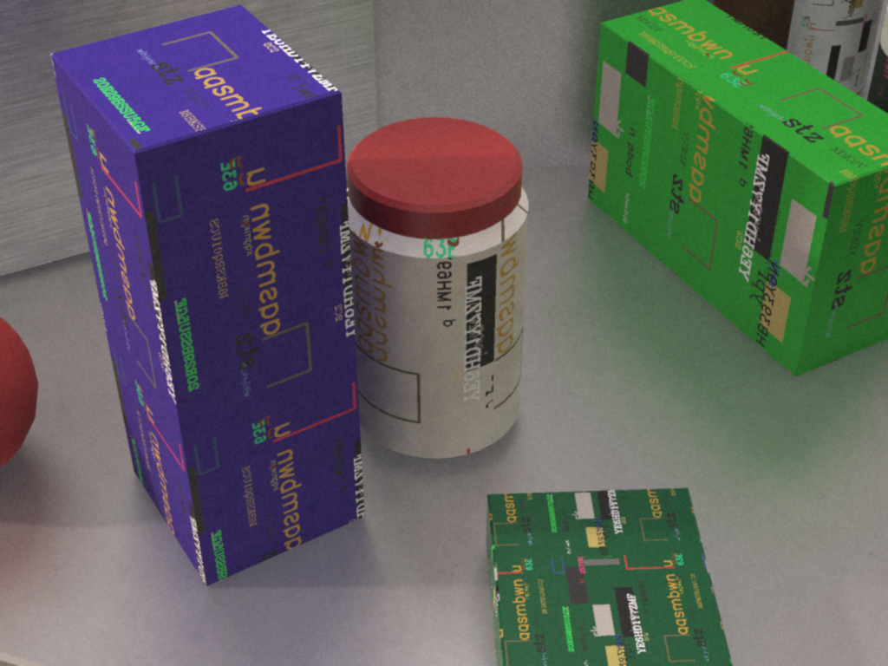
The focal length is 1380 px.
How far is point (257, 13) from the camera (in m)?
0.657
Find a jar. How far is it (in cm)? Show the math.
Pixel: (437, 284)
Edge pixels: (433, 117), (452, 456)
Apparent size = √((452 − 433)² + (456 − 117)²) = 340 px
Real size ≈ 13.8 cm
Distance = focal length × real size / apparent size = 1380 × 13.8 / 340 = 56.0 cm
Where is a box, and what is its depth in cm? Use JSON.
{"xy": [222, 278], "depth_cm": 44.5}
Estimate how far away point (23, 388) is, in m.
0.545
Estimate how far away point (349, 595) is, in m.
0.520
